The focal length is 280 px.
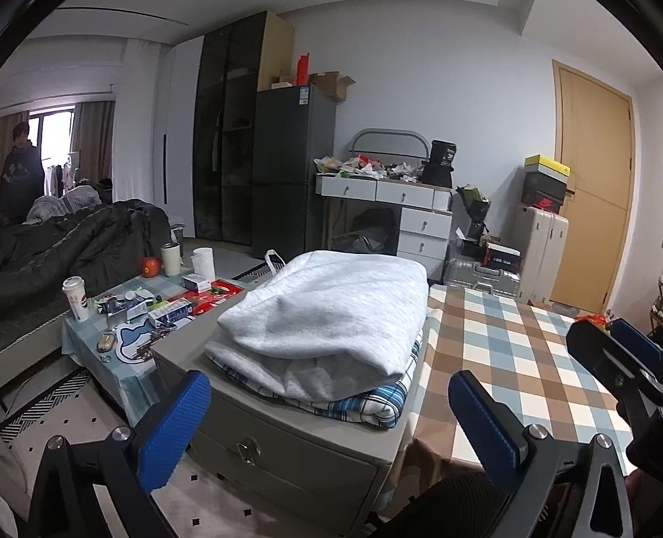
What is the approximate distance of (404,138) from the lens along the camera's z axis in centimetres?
197.9

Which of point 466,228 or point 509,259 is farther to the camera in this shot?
point 466,228

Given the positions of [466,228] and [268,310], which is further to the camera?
[466,228]

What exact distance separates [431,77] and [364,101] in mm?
611

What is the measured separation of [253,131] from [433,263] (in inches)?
62.92

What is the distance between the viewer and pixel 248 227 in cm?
220.9

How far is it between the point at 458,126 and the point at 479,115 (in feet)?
0.71

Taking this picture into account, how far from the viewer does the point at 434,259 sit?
1791 mm

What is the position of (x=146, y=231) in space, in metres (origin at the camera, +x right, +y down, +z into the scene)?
(-0.856, -0.186, 1.082)

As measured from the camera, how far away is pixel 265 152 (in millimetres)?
1871

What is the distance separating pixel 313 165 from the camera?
189.7 cm

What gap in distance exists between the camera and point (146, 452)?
0.176 ft

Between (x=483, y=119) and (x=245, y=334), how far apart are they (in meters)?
2.31

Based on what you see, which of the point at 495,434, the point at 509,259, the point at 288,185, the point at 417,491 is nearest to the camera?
the point at 495,434

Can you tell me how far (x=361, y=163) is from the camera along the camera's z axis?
1.88 metres

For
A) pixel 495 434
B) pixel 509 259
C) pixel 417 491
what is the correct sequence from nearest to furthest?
pixel 495 434, pixel 417 491, pixel 509 259

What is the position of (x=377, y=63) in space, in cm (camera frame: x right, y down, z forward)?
(38.5, -172.4, 183.1)

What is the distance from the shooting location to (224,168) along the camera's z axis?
2.11 meters

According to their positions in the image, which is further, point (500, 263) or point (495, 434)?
point (500, 263)

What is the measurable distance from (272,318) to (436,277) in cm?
171.7

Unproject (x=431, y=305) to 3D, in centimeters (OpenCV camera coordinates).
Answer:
(27.1, 9.7, 71.6)

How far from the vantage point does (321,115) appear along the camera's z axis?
1860 millimetres

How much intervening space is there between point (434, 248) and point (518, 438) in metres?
1.82
